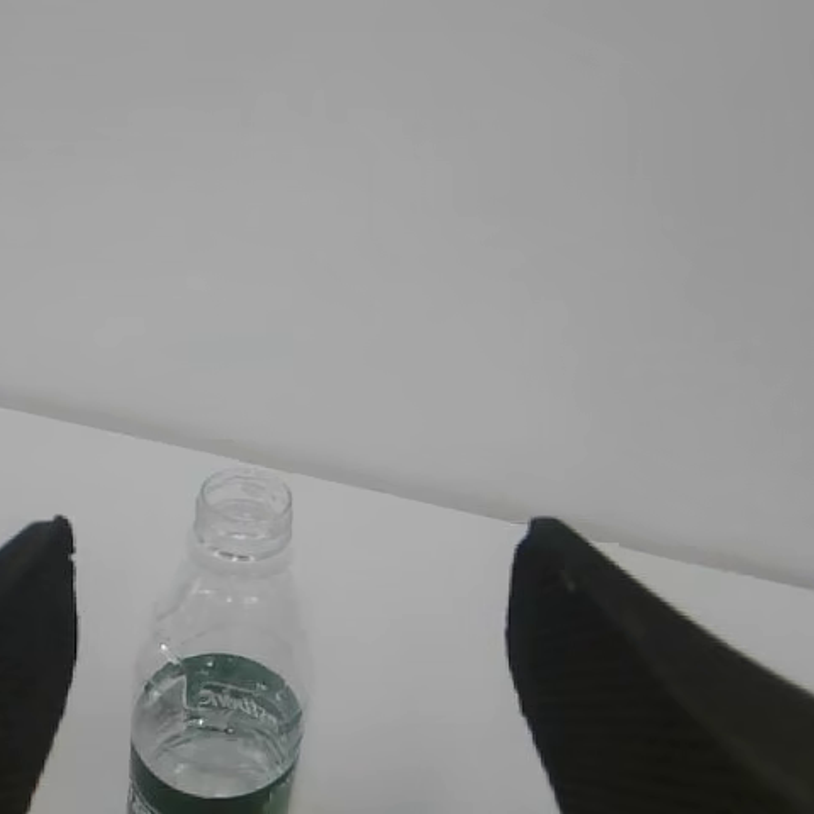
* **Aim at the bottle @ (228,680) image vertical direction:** Down.
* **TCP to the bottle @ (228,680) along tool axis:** 0.097 m.
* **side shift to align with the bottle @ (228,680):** Left by 0.017 m.
